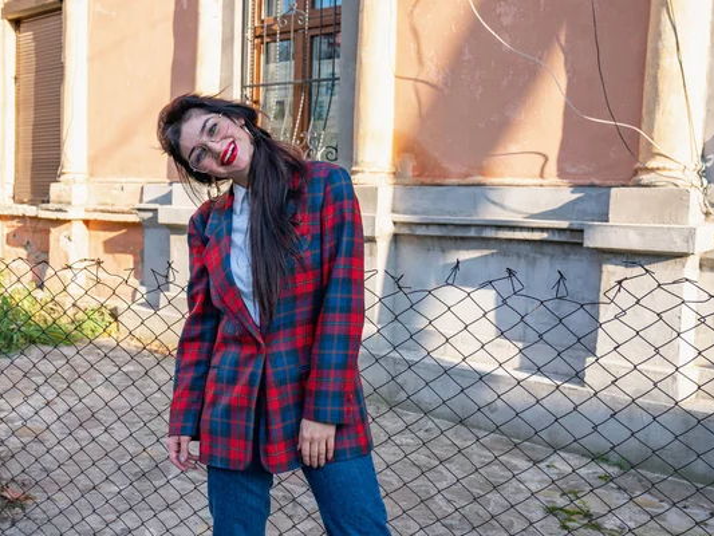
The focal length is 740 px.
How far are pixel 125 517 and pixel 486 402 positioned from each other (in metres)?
2.55

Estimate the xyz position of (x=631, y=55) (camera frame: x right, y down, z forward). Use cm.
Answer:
(177, -137, 476)

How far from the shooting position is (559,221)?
4893 mm

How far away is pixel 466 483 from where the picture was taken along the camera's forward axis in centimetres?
416

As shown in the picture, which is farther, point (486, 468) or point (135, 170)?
point (135, 170)

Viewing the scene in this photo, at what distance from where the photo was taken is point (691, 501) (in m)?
4.01

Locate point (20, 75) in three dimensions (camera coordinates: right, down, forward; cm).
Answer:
(-456, -261, 1001)

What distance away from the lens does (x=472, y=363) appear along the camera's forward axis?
532 cm

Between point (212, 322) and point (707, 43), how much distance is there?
3.93 m

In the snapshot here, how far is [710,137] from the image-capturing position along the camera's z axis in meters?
4.64

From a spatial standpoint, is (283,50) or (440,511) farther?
(283,50)

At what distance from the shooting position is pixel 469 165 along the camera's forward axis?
18.2 ft

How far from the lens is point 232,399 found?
5.97 ft

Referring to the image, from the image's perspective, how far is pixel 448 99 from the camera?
5617 millimetres

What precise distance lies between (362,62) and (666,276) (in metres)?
2.86

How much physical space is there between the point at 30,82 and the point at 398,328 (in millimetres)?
6884

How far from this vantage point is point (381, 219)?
5605 millimetres

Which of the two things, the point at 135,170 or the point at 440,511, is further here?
the point at 135,170

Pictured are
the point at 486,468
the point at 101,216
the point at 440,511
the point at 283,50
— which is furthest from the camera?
the point at 101,216

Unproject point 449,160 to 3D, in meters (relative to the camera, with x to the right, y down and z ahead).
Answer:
(0.71, -0.82, 5.65)

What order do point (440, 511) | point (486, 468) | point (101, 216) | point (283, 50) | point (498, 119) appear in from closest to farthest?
point (440, 511), point (486, 468), point (498, 119), point (283, 50), point (101, 216)

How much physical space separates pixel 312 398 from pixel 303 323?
0.19m

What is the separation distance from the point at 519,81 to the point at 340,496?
13.5 feet
